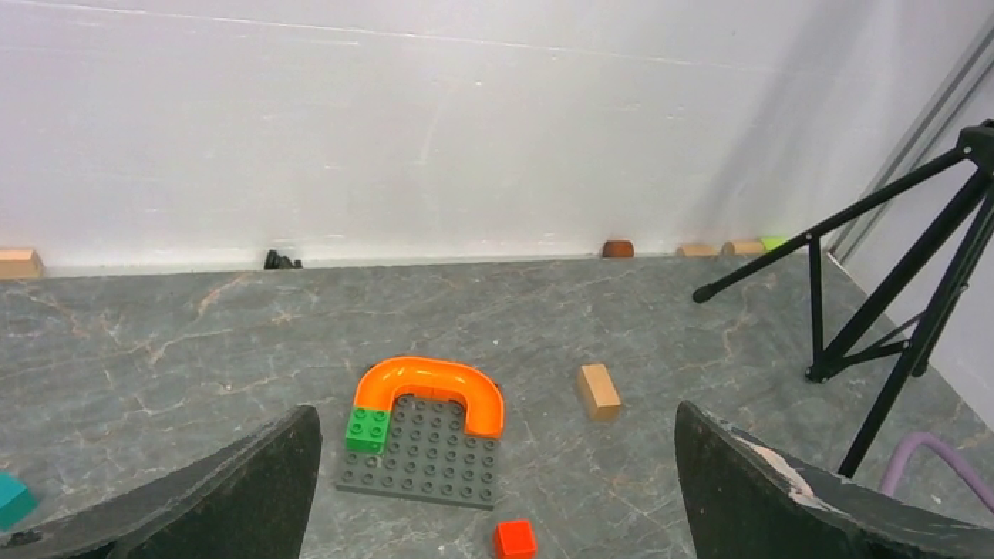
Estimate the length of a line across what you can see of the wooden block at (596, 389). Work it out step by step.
Physical size ≈ 5.5 cm
Edges: (587, 365), (609, 419)
Size in pixels = sqrt((609 - 587)^2 + (419 - 365)^2) = 58 px
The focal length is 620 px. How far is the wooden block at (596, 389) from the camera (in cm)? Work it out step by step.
Distance from the camera = focal length * physical size / size in pixels = 620 * 5.5 / 58 = 58.8 cm
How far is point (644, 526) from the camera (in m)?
0.517
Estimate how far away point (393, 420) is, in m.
0.530
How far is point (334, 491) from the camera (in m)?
0.485
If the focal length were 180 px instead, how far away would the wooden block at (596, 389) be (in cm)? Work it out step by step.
Distance from the camera = focal length * physical size / size in pixels = 180 * 5.5 / 58 = 17.1 cm
